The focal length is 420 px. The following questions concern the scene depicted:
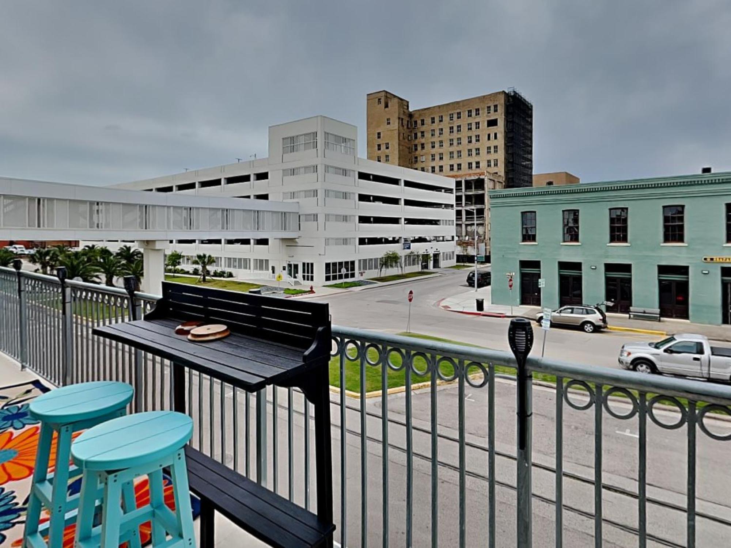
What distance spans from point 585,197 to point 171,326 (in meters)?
23.1

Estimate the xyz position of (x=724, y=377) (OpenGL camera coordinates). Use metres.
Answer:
(8.43, -2.43, -9.78)

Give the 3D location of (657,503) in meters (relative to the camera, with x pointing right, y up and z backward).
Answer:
(1.73, -1.36, -2.47)

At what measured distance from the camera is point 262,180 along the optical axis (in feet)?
131

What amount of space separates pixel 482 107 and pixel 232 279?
53150 millimetres

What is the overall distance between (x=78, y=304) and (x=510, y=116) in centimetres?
7808

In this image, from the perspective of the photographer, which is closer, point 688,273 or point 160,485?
point 160,485

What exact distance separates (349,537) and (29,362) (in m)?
4.39

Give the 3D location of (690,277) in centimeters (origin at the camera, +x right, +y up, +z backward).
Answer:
(1514, -14, -1942)

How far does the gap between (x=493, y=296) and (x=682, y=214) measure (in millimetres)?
9873

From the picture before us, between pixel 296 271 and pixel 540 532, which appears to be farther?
pixel 296 271

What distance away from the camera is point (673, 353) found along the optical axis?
34.2 ft

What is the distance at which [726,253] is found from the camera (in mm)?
18656

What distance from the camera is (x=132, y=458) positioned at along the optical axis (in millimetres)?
1549

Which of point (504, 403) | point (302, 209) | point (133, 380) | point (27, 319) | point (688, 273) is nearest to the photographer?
point (133, 380)

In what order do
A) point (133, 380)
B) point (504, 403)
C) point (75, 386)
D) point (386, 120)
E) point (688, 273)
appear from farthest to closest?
point (386, 120)
point (688, 273)
point (504, 403)
point (133, 380)
point (75, 386)

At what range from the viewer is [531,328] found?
1.35 metres

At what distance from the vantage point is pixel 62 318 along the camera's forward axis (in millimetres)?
4188

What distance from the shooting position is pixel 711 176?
18.5 metres

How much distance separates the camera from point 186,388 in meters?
6.49

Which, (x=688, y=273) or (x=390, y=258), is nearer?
(x=688, y=273)

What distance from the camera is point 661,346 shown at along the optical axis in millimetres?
10922

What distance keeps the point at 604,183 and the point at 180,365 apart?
75.3 feet
